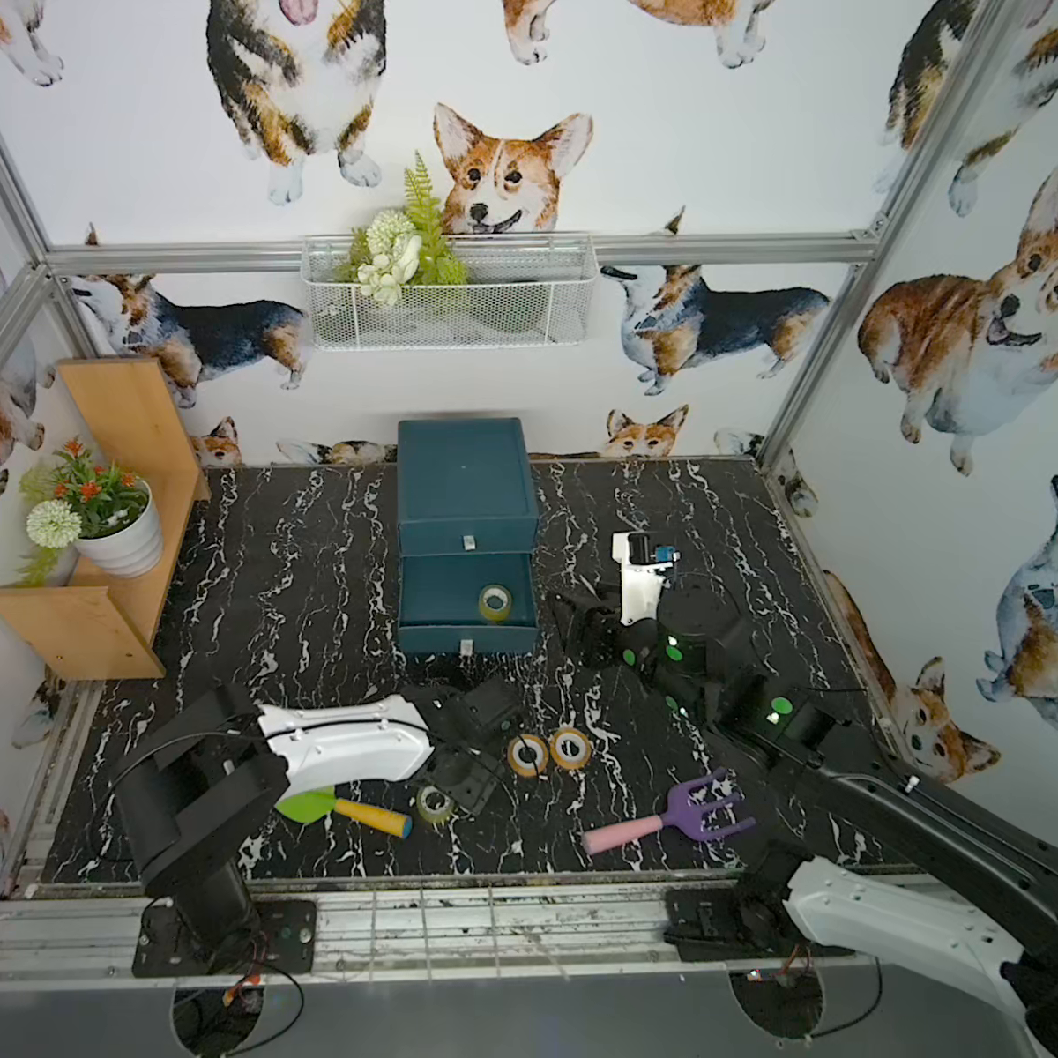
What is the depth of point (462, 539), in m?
0.89
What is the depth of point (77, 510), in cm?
88.5
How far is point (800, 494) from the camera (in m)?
1.20
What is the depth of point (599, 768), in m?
0.88
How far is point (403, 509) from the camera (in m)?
0.88
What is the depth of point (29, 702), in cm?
91.6
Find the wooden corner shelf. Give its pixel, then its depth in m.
(93, 625), 0.834 m
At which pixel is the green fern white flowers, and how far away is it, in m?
(396, 249), 0.807 m
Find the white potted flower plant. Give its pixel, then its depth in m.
(75, 504), 0.886 m
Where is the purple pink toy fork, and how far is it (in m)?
(688, 815), 0.839 m
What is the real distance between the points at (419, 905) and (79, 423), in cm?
86.1
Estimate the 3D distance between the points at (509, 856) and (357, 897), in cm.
18.9
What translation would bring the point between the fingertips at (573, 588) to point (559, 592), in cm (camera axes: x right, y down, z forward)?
-2.4, 0.0, -3.9
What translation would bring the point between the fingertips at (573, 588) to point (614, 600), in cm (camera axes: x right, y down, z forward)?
2.0, 0.3, -9.4
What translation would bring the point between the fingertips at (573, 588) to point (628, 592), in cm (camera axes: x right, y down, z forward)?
3.3, -0.7, -10.0
